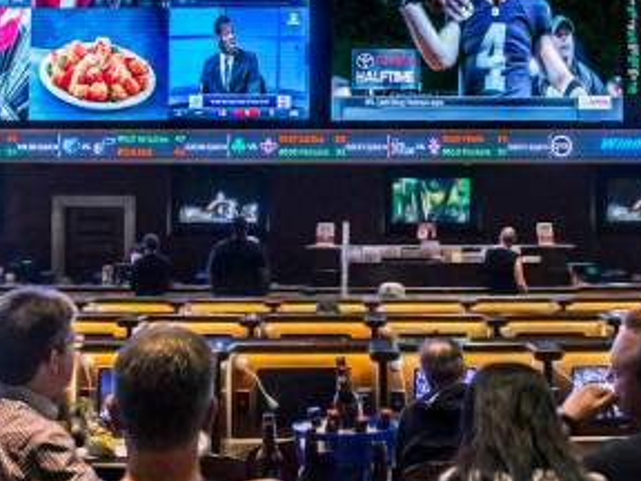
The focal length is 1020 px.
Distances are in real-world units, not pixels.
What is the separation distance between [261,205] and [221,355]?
6751mm

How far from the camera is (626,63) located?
34.2ft

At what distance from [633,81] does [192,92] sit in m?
4.66

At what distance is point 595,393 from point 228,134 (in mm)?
8175

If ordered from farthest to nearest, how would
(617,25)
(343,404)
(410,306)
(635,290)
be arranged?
(617,25), (635,290), (410,306), (343,404)

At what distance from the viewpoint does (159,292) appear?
7.76 m

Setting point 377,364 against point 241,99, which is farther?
point 241,99

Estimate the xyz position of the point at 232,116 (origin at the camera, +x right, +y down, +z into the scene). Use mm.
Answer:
(-912, -1299, 10663)

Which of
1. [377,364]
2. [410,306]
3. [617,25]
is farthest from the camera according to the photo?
[617,25]

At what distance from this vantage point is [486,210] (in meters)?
11.2

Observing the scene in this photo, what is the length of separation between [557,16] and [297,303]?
16.9 ft

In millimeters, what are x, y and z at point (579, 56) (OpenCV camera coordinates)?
(2732, -1930, 10413)

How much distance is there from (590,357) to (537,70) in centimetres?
607

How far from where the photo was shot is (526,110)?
10461 mm

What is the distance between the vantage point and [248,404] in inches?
189

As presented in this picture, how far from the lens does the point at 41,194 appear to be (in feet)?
38.2

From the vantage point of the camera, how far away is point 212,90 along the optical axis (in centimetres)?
1070

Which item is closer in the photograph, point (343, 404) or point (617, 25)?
point (343, 404)

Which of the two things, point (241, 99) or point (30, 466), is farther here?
point (241, 99)

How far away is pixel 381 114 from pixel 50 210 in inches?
154

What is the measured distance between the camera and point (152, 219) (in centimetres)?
1149

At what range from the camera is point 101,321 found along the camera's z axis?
6.28 m

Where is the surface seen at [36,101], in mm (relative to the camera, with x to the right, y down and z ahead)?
(-2957, -1471, 10834)
